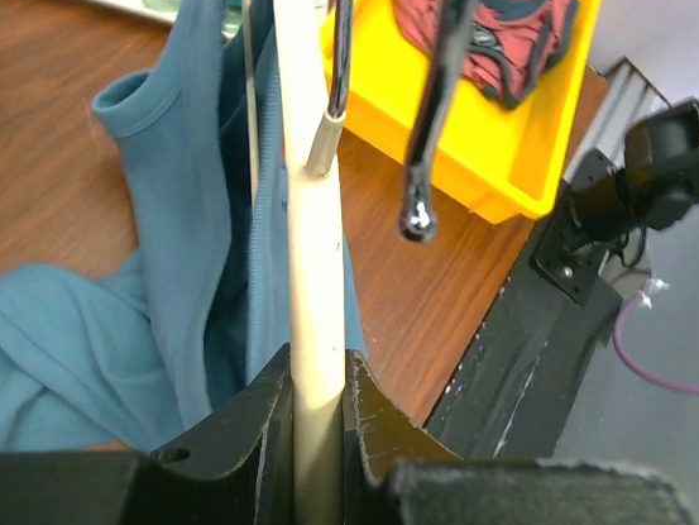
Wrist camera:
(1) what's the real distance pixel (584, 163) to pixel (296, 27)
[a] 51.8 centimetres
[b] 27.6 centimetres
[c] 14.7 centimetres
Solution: [a] 51.8 centimetres
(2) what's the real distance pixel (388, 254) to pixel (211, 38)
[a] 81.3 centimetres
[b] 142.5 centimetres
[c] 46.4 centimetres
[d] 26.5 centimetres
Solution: [d] 26.5 centimetres
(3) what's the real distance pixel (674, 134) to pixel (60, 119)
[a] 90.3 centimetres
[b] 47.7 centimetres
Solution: [b] 47.7 centimetres
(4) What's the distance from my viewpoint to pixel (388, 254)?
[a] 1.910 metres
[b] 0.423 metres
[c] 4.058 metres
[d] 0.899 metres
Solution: [b] 0.423 metres
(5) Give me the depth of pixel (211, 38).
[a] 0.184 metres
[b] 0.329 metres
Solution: [a] 0.184 metres
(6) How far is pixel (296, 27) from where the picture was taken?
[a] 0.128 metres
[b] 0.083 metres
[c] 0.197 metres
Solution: [a] 0.128 metres
